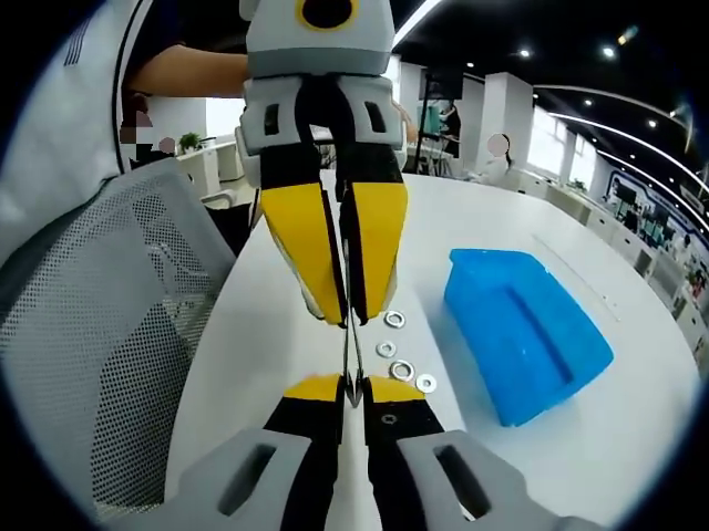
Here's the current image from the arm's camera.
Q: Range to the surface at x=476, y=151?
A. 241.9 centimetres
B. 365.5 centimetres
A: B
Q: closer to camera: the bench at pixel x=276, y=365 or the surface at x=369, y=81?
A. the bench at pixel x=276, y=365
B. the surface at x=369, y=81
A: B
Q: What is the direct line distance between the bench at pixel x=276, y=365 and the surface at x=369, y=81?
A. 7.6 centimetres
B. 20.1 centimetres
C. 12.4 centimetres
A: B
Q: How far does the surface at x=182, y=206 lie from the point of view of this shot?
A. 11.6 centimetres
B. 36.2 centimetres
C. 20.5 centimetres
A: C
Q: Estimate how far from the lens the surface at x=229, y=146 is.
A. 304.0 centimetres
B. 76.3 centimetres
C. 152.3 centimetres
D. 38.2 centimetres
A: A
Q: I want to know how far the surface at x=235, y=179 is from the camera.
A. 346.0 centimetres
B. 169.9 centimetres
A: A
